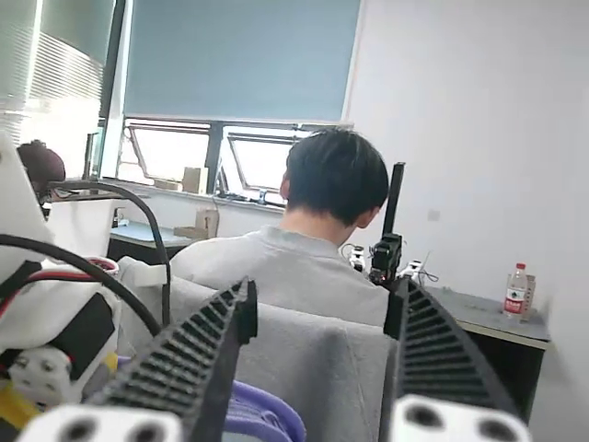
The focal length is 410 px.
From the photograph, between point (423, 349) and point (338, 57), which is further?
point (338, 57)

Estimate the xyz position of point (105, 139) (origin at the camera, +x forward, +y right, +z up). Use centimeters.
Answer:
(294.5, -138.9, 58.0)

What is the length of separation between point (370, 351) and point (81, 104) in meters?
2.963

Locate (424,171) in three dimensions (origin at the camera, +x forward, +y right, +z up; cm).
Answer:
(199.7, 59.1, 24.0)

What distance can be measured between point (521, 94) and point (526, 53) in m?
0.180

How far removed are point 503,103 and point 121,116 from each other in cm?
243.1

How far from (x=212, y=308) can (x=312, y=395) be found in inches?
17.85

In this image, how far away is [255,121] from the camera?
2.449 meters

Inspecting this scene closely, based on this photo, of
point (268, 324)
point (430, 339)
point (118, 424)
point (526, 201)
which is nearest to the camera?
point (118, 424)

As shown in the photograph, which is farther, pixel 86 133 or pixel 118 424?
pixel 86 133

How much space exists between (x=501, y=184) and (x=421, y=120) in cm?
47.8

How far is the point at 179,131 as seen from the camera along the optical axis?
2.719 meters

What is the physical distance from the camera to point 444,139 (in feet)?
6.449

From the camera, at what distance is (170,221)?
2.671m

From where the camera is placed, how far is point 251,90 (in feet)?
8.126

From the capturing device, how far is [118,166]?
2.948 metres

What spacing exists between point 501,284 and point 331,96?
1257mm

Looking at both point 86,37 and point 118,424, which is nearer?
point 118,424

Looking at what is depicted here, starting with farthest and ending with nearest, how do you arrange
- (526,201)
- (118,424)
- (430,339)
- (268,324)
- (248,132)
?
(248,132) > (526,201) > (268,324) > (430,339) > (118,424)

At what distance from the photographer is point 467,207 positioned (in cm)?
190.2

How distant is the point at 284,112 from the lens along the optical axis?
2.365 metres

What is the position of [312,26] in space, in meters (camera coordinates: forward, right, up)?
(2.314, 0.059, 1.085)

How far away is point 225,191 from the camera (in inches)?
100.44
